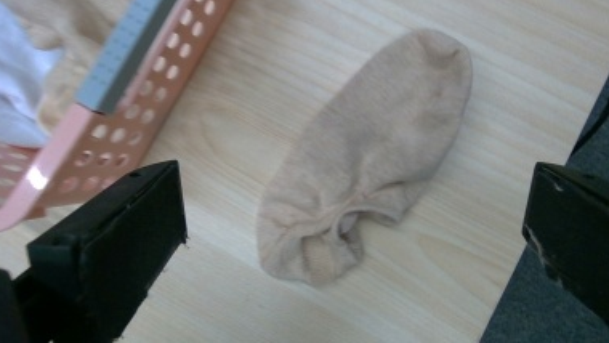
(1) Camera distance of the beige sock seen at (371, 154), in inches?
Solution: Somewhere near 8.5in.
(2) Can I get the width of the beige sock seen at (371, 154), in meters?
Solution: Probably around 0.081m.
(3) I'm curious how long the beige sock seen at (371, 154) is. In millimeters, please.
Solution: close to 174mm
